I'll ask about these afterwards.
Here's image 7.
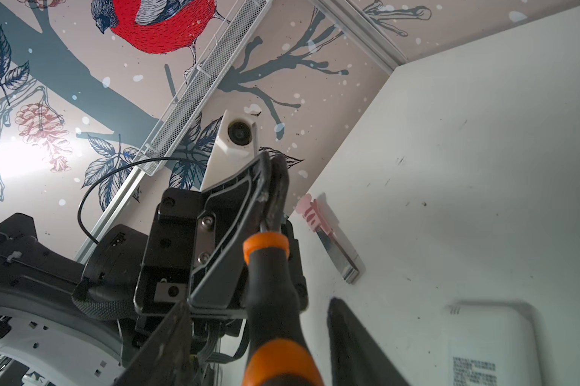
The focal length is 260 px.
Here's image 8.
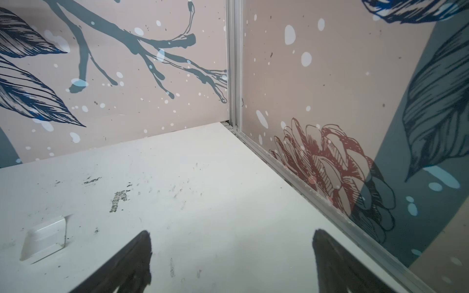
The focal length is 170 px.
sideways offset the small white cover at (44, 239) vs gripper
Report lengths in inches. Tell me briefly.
From here, 10.1 inches left.

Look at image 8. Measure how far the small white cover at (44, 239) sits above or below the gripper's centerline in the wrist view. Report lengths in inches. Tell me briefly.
Offset is 4.9 inches down.

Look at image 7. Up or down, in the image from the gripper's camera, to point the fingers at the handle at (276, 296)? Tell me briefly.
The gripper should go up.

